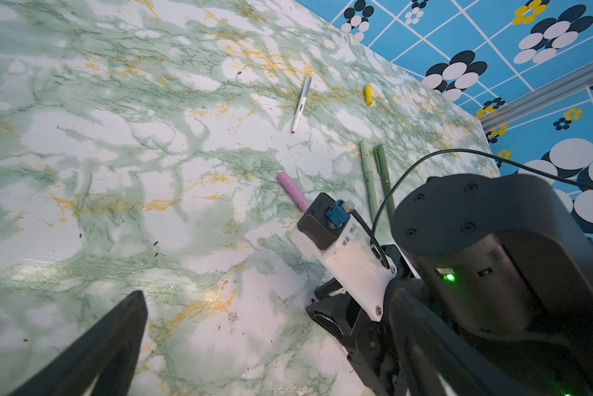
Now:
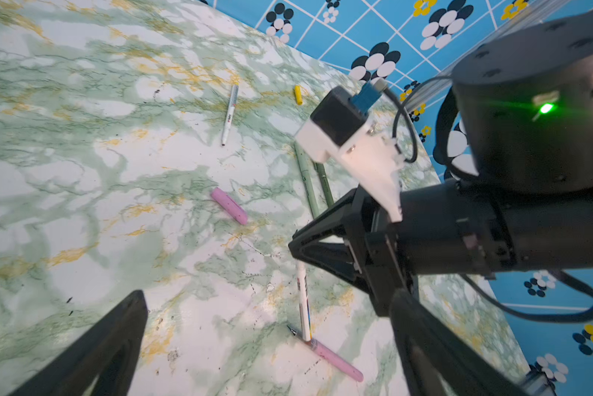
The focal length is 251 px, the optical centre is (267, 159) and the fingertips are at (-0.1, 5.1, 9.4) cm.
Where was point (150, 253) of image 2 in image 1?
[222, 219]
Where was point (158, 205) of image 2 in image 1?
[232, 177]
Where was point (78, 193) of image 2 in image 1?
[169, 152]
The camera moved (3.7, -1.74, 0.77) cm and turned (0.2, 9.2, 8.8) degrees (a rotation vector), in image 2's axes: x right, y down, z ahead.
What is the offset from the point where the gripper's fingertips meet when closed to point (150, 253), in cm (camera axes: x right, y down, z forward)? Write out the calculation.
Match in image 1: (222, 219)
Lens distortion: small
Without the rotation = (222, 219) rotated by (-0.2, -9.2, -8.8) degrees = (189, 232)
Disparity in x = 189 - 150 = 39 px
Pixels from centre = 189 - 267 = -78 px
Depth = (focal length * move right - pixels from centre * move ahead) / disparity = (251 * 3.7 - (-78) * 0.77) / 39 = (928.7 - (-60.06)) / 39 = 988.76 / 39 = 25.4 cm
Right of the camera: about -11.9 cm
Down from the camera: about 8.9 cm
From the fingertips = (right, down, depth) - fingertips = (-11.9, 8.9, 25.4) - (-0.1, 5.1, 9.4) = (-11.8, 3.8, 16.0) cm
Between the fingers? no
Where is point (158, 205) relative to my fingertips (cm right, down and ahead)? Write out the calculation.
Match in image 1: (232, 177)
Lens distortion: small
Without the rotation = (232, 177) rotated by (-0.2, -9.2, -8.8) degrees = (193, 187)
Disparity in x = 193 - 158 = 35 px
Pixels from centre = 193 - 267 = -74 px
Depth = (focal length * move right - pixels from centre * move ahead) / disparity = (251 * 3.7 - (-74) * 0.77) / 35 = (928.7 - (-56.98)) / 35 = 985.68 / 35 = 28.2 cm
Right of the camera: about -12.3 cm
Down from the camera: about 4.9 cm
From the fingertips = (right, down, depth) - fingertips = (-12.3, 4.9, 28.2) - (-0.1, 5.1, 9.4) = (-12.2, -0.2, 18.8) cm
Between the fingers? no
